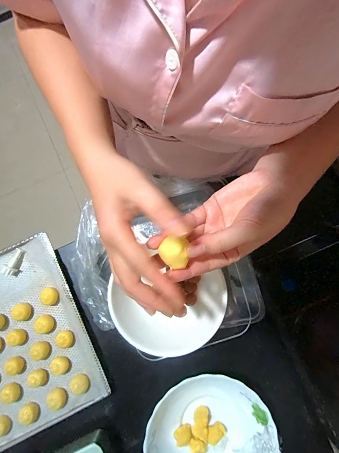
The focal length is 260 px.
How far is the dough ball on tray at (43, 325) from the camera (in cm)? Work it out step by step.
Endpoints: (33, 324), (55, 324)
Actual size ≈ 3.9 cm
Size in the image = 55 - 33 = 22 px
Distance = focal length * actual size / size in the image = 260 * 3.9 / 22 = 46.1 cm
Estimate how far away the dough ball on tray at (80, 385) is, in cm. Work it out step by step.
Endpoints: (79, 373), (79, 395)
Actual size ≈ 3.6 cm
Size in the image = 395 - 373 = 22 px
Distance = focal length * actual size / size in the image = 260 * 3.6 / 22 = 42.5 cm
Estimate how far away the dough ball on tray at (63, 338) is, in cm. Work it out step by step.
Endpoints: (54, 339), (75, 339)
Actual size ≈ 3.4 cm
Size in the image = 75 - 54 = 21 px
Distance = focal length * actual size / size in the image = 260 * 3.4 / 21 = 42.1 cm
